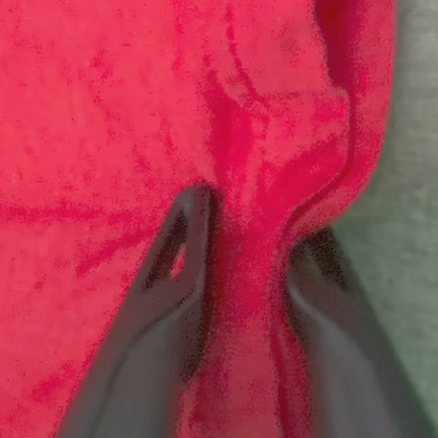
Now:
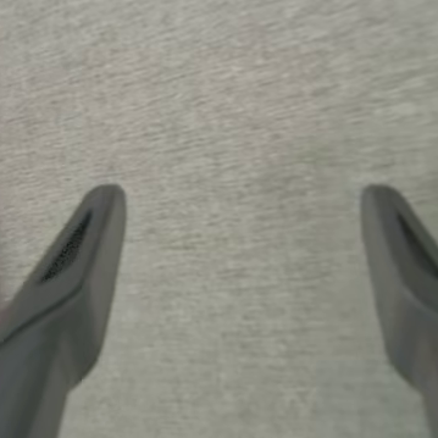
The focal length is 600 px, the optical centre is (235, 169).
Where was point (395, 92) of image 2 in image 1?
out of view
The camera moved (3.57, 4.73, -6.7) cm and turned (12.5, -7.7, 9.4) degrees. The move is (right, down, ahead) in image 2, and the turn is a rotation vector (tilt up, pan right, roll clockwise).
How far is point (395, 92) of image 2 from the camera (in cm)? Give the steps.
In image 1: out of view, so can't triangulate
Depth: about 13.4 cm
